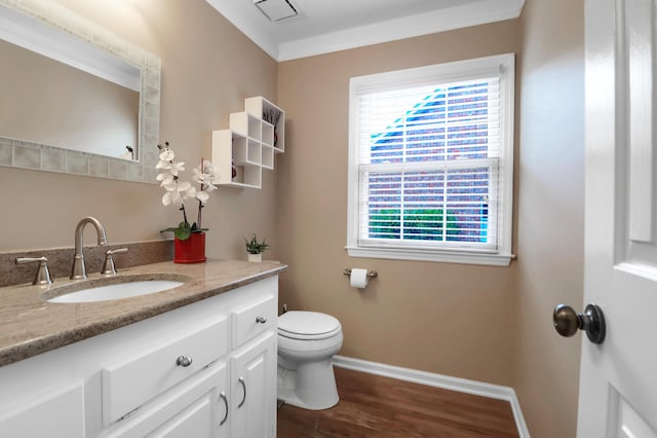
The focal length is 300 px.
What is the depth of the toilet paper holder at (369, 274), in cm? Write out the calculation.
Edges: (343, 272), (378, 275)
Real size ≈ 25.3 cm
Size in the image = √((378 − 343)² + (275 − 272)²) = 35 px
Distance = focal length × real size / size in the image = 300 × 25.3 / 35 = 216.9 cm
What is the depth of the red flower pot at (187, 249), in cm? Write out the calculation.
Edges: (173, 247), (205, 247)
Real size ≈ 15.4 cm
Size in the image = 205 − 173 = 32 px
Distance = focal length × real size / size in the image = 300 × 15.4 / 32 = 144.4 cm
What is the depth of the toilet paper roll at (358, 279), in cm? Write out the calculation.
Edges: (358, 268), (358, 288)
Real size ≈ 14.4 cm
Size in the image = 288 − 268 = 20 px
Distance = focal length × real size / size in the image = 300 × 14.4 / 20 = 216.0 cm
